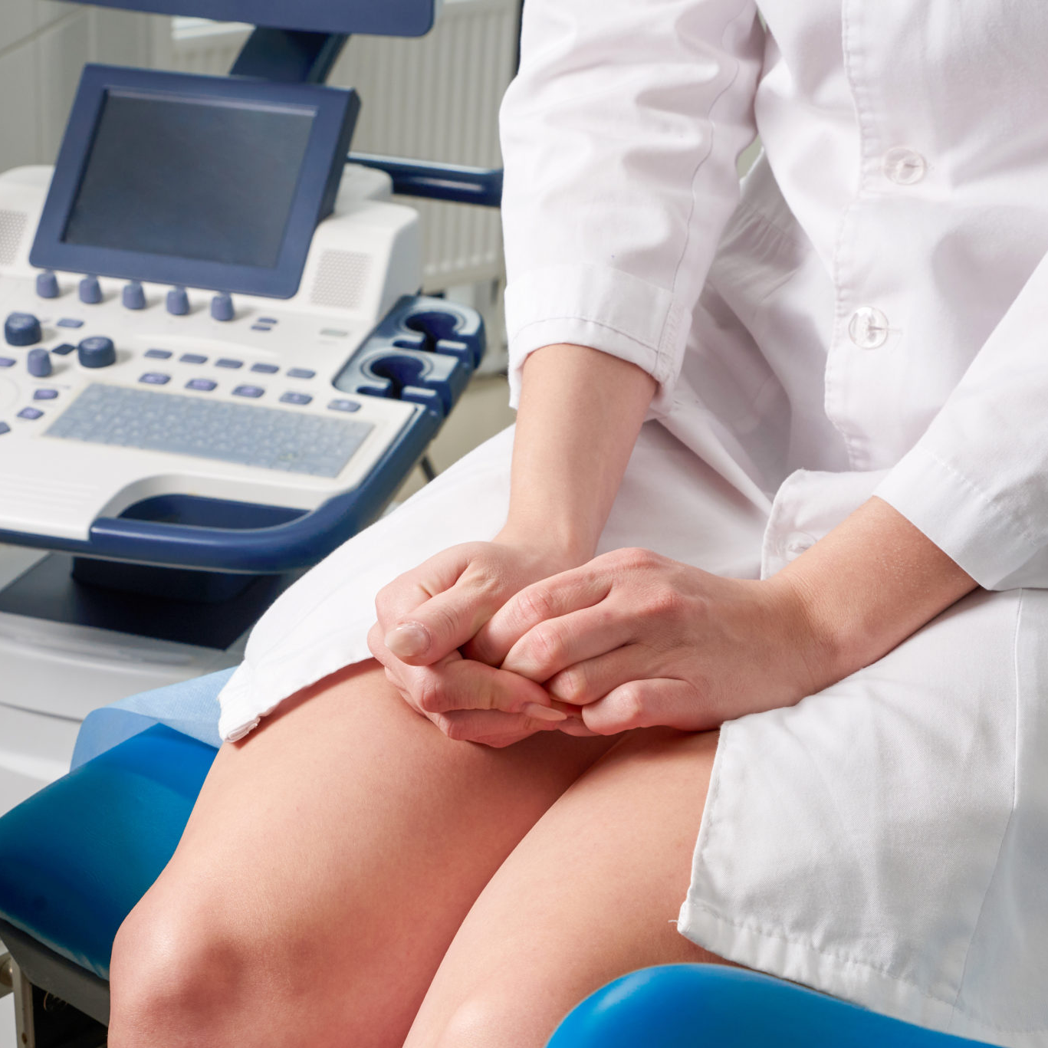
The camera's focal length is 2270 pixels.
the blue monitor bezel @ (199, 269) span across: 0.24 metres.
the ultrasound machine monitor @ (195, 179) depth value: 1.81 metres.
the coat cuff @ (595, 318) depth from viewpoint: 1.35 metres.
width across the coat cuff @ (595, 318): 0.11 metres.
